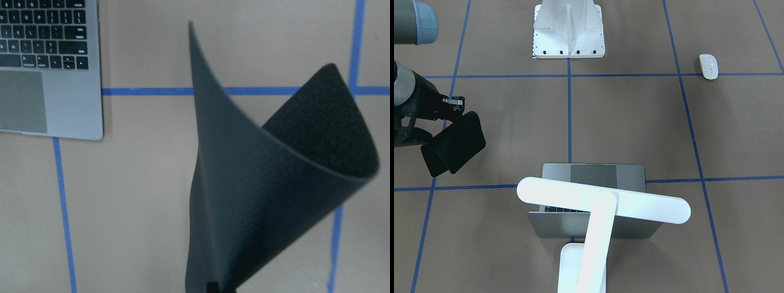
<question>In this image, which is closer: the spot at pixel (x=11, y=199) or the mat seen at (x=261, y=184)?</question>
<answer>mat seen at (x=261, y=184)</answer>
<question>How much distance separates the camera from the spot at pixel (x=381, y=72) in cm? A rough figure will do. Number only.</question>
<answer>31</answer>
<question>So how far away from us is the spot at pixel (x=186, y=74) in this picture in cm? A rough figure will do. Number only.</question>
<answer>36</answer>
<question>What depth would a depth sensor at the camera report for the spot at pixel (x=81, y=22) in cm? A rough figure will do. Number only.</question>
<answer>36</answer>
